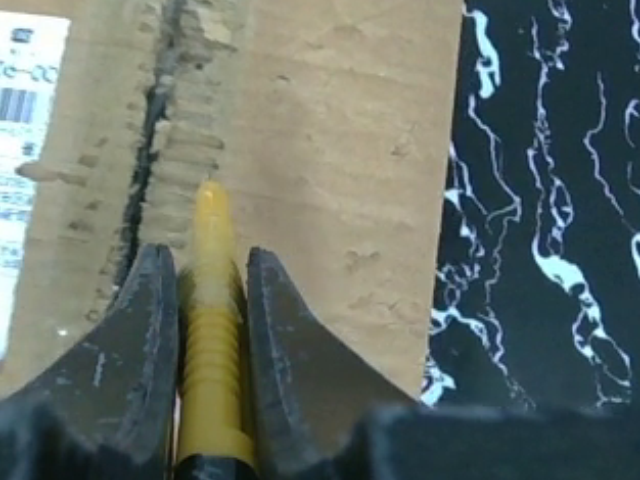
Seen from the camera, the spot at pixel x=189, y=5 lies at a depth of 245 mm.
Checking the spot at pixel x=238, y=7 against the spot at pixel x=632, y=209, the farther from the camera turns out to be the spot at pixel x=632, y=209.
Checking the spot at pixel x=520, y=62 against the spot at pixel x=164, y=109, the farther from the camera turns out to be the spot at pixel x=520, y=62.
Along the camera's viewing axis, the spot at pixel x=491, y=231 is 453 mm out.
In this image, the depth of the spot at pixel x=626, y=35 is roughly 479 mm.
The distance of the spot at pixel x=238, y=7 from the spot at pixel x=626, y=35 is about 311 mm.
